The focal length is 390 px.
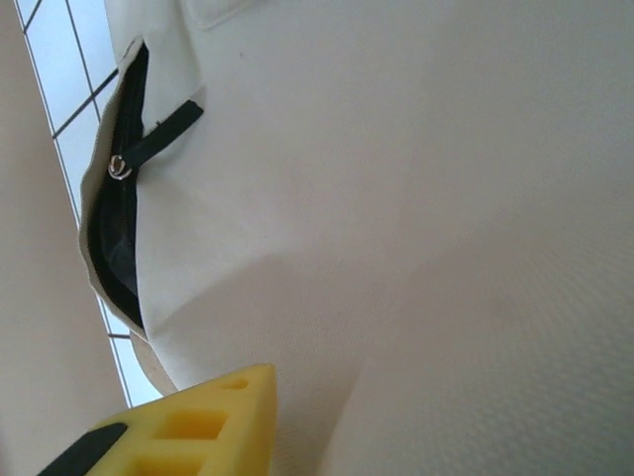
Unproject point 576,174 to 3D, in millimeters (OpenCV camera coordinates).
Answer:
(68, -17, 101)

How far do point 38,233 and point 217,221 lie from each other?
338mm

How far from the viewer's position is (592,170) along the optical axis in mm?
98

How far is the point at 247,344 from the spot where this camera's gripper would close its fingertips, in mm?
59

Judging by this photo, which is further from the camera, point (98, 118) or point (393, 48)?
point (98, 118)

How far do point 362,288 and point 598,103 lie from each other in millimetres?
87

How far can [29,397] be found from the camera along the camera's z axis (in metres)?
0.396

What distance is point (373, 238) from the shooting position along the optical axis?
0.143 metres

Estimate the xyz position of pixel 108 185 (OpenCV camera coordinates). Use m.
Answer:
(-0.108, -0.028, 0.204)

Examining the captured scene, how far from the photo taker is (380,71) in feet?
0.460

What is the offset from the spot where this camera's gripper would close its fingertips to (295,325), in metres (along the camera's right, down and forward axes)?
(-0.009, -0.003, 0.050)

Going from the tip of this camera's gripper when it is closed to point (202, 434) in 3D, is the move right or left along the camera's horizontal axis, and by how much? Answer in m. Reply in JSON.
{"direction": "left", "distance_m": 0.022}

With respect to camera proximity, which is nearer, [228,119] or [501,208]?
[501,208]

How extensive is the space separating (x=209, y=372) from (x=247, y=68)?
132 mm

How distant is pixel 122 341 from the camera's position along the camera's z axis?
37.0 cm

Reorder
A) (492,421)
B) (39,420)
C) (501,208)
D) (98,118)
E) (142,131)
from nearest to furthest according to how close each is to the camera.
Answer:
1. (492,421)
2. (501,208)
3. (142,131)
4. (98,118)
5. (39,420)

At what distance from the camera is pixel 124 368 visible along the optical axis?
38.2 centimetres

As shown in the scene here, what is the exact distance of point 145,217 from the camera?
0.193m

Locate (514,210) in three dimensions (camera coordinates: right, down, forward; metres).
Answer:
(0.057, -0.008, 0.112)

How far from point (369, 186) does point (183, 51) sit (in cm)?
12.4

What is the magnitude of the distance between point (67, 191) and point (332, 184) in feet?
1.126

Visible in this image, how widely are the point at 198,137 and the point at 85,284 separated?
0.962ft

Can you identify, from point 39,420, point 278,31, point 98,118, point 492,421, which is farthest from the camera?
point 39,420

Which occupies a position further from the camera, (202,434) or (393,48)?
(393,48)

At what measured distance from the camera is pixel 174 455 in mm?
59

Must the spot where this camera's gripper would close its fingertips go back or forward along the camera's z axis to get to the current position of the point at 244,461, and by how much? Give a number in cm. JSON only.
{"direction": "back", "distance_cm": 3.2}

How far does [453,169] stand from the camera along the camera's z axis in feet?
0.411
